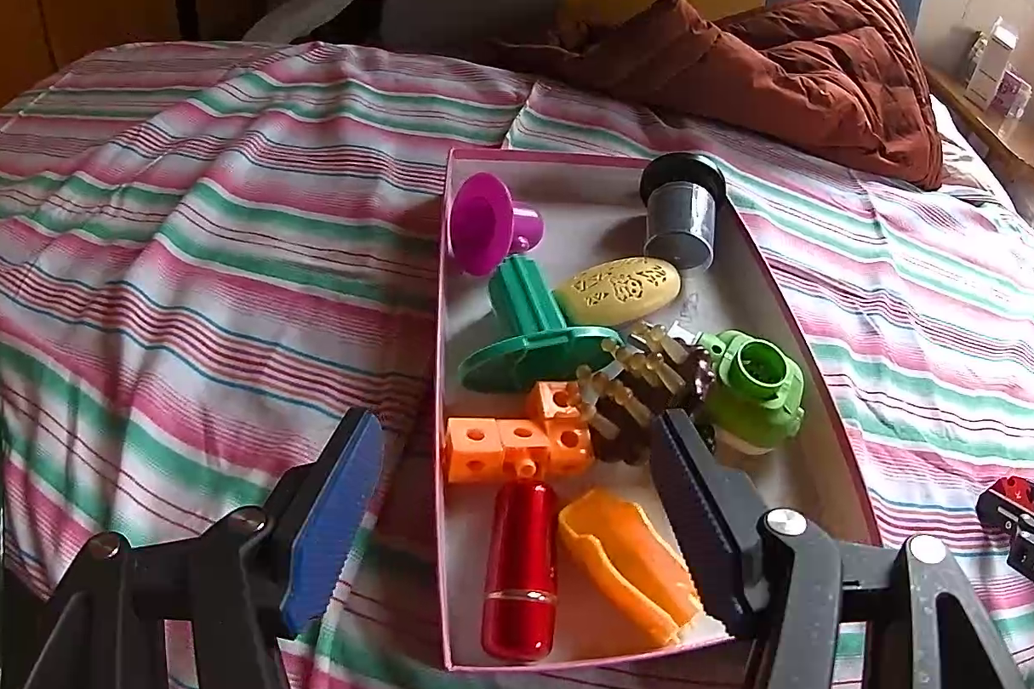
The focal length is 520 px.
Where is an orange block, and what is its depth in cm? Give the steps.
Pixel: (471, 440)
Opposite edges: (445, 450), (503, 450)
Size in the image = 503 - 445 = 58 px
True size ~ 2.2 cm
Distance from the camera = focal length * true size / size in the image = 520 * 2.2 / 58 = 19.7 cm
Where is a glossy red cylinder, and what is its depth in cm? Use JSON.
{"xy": [518, 586], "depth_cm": 15.9}
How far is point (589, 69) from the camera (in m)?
0.46
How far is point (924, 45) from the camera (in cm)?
98.8
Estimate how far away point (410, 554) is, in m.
0.18
